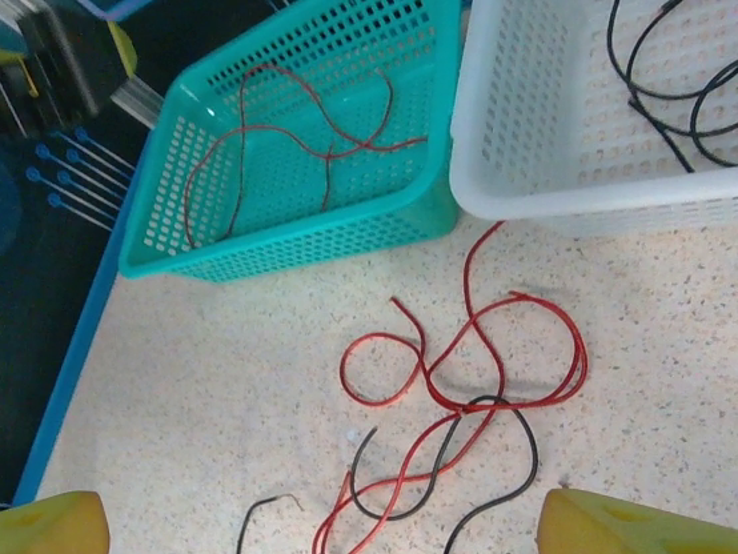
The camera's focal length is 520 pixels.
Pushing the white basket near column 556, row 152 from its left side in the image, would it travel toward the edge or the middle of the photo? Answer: The edge
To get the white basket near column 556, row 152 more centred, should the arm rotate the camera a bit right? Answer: Yes
